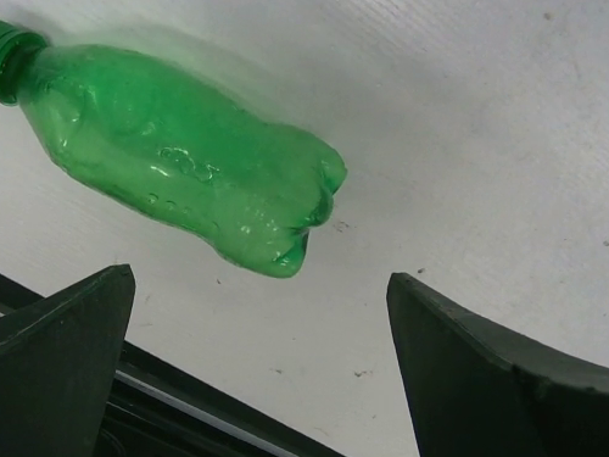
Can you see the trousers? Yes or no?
no
Say the depth of the green bottle at x=178, y=159. Answer in mm. Just the number.
168
Find a black rail. Give the pixel, then the depth in mm.
x=191, y=439, 324 millimeters
